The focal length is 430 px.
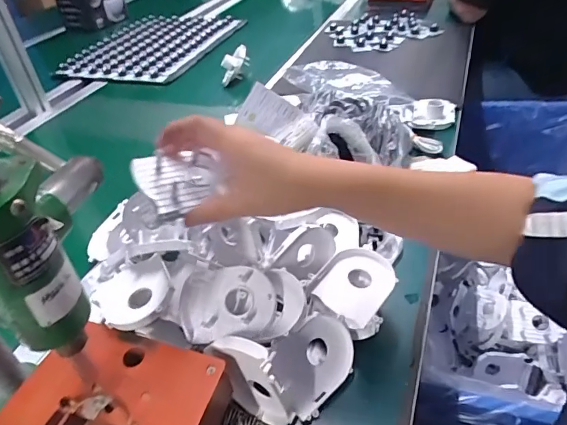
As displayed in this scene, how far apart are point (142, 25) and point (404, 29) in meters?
0.745

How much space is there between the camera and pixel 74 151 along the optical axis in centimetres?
92.7

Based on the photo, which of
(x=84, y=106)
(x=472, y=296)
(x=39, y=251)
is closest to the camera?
(x=39, y=251)

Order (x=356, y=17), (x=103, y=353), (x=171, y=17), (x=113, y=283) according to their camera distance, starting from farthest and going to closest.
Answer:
(x=171, y=17) → (x=356, y=17) → (x=113, y=283) → (x=103, y=353)

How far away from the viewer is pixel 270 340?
368 mm

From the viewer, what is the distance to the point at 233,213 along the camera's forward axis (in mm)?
329

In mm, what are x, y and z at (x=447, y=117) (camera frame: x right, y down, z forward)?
(262, -153, 706)

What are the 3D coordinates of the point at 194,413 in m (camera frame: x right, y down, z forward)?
(-0.068, 0.151, 0.328)

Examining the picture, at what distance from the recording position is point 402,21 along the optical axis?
1.017 metres

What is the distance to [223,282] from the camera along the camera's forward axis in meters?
0.389

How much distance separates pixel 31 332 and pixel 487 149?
1.149 m

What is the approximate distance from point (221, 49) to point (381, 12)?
1.387ft

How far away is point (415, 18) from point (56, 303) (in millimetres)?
1029

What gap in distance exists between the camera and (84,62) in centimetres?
103.8

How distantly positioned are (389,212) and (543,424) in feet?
1.172

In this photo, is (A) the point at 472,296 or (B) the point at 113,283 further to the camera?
(A) the point at 472,296

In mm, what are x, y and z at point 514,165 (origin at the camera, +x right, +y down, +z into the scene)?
(589, -121, 1141)

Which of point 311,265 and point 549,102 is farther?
point 549,102

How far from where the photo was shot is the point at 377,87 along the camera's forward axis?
73.7 cm

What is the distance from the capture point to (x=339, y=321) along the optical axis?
401 millimetres

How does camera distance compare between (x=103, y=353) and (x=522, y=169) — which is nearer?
(x=103, y=353)

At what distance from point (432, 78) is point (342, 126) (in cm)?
63.0

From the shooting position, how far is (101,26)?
1.319 meters
